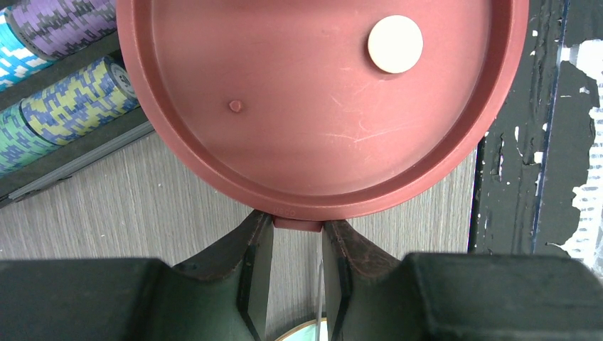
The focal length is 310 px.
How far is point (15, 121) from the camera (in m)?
0.21
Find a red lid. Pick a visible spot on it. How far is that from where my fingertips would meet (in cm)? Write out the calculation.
Where the fingertips would meet: pixel (296, 209), depth ≈ 14.9 cm
Red lid: pixel (321, 136), depth ≈ 12.5 cm
Forward = object depth − fingertip depth = 12.5 − 14.9 = -2.4 cm
Right of the fingertips ≈ 1.0 cm
Down from the fingertips ≈ -3.2 cm
Distance = √(forward² + right² + down²) = √((-2.4)² + 1.0² + (-3.2)²) = 4.1 cm
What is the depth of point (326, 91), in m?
0.12
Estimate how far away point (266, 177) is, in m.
0.13
